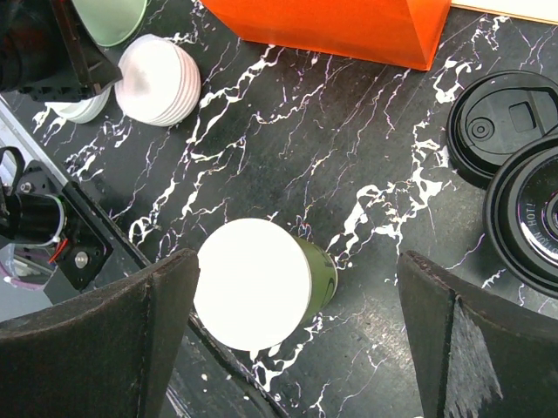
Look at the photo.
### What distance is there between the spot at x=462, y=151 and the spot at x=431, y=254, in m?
roughly 0.089 m

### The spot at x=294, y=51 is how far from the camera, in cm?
roughly 39.3 cm

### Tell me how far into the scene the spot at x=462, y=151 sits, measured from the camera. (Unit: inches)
roughly 11.1 in

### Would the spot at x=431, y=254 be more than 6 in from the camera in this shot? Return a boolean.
true

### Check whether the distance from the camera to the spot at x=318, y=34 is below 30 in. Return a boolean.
true

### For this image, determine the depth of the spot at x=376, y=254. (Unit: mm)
roughly 328 mm

